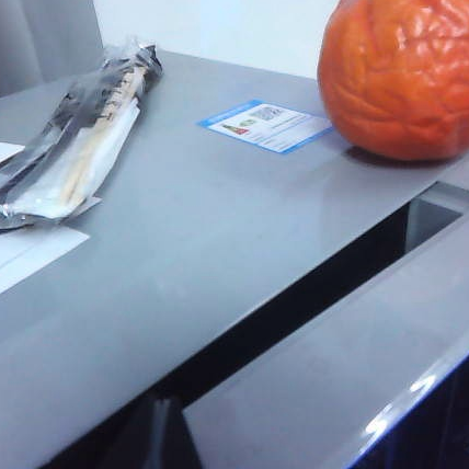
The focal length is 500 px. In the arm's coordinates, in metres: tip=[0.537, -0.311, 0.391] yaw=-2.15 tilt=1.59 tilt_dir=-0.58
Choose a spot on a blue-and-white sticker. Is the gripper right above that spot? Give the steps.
Blue-and-white sticker: at (265, 126)
Where the gripper would land: (179, 468)
Error right in the image ~ 0.034 m
Error up in the image ~ 0.176 m
Image right, in the arm's axes = (cos(yaw), sin(yaw)) = (cos(-2.15), sin(-2.15)) = (-0.547, -0.837)
Image up, in the arm's axes = (-sin(yaw), cos(yaw)) = (0.837, -0.547)
Move = error right * image right + error up * image up = 0.034 * (-0.547, -0.837) + 0.176 * (0.837, -0.547) = (0.129, -0.125) m
Target = tip + move = (0.537, -0.311) + (0.129, -0.125) = (0.666, -0.436) m
Length of the move = sqrt(0.129**2 + (-0.125)**2) = 0.180 m
Lined up (within 0.02 m)? 0.180 >= 0.02, so no
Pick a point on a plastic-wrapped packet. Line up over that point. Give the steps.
Plastic-wrapped packet: at (73, 146)
Where the gripper would land: (179, 468)
Error right in the image ~ -0.056 m
Error up in the image ~ 0.152 m
Image right, in the arm's axes = (cos(yaw), sin(yaw)) = (cos(-2.15), sin(-2.15)) = (-0.547, -0.837)
Image up, in the arm's axes = (-sin(yaw), cos(yaw)) = (0.837, -0.547)
Move = error right * image right + error up * image up = -0.056 * (-0.547, -0.837) + 0.152 * (0.837, -0.547) = (0.158, -0.036) m
Target = tip + move = (0.537, -0.311) + (0.158, -0.036) = (0.695, -0.347) m
Length of the move = sqrt(0.158**2 + (-0.036)**2) = 0.162 m
Lined up before moving (within 0.02 m)? 0.162 >= 0.02, so no
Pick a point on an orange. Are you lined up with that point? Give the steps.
Orange: at (424, 53)
Where the gripper would land: (179, 468)
Error right in the image ~ 0.084 m
Error up in the image ~ 0.100 m
Image right, in the arm's axes = (cos(yaw), sin(yaw)) = (cos(-2.15), sin(-2.15)) = (-0.547, -0.837)
Image up, in the arm's axes = (-sin(yaw), cos(yaw)) = (0.837, -0.547)
Move = error right * image right + error up * image up = 0.084 * (-0.547, -0.837) + 0.100 * (0.837, -0.547) = (0.038, -0.125) m
Target = tip + move = (0.537, -0.311) + (0.038, -0.125) = (0.575, -0.436) m
Length of the move = sqrt(0.038**2 + (-0.125)**2) = 0.131 m
Lined up (within 0.02 m)? 0.131 >= 0.02, so no
